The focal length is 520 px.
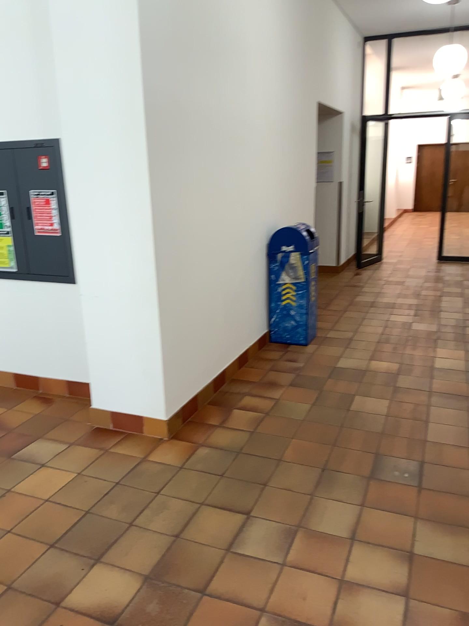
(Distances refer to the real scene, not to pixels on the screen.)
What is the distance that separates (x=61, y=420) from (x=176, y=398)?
812mm

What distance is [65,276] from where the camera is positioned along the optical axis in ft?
12.1

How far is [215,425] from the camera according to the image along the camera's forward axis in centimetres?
330

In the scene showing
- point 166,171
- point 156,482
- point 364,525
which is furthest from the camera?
point 166,171

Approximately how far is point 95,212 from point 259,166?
5.73 feet

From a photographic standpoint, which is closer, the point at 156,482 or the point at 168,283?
the point at 156,482

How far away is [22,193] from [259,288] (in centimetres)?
202

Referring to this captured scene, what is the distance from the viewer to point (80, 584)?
207 centimetres

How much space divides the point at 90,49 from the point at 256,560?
2.64 meters

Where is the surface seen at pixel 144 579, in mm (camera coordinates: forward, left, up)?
(2094, 360, -1101)

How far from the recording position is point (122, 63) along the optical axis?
271cm

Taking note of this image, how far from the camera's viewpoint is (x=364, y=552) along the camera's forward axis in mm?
2199

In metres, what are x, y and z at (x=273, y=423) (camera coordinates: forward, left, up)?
(3.33, -0.26, -0.75)

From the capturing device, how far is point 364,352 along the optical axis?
4.52m

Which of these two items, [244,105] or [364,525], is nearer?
[364,525]

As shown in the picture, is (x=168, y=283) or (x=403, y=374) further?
(x=403, y=374)

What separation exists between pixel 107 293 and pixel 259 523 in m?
1.57

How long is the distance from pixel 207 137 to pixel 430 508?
2.50m

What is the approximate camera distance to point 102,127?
284 centimetres

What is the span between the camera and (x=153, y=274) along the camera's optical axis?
295cm

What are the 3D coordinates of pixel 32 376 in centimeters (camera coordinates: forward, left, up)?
(409, 159, -55)

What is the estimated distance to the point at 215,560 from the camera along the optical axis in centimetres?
218

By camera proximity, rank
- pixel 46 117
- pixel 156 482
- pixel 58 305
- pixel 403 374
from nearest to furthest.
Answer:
pixel 156 482, pixel 46 117, pixel 58 305, pixel 403 374
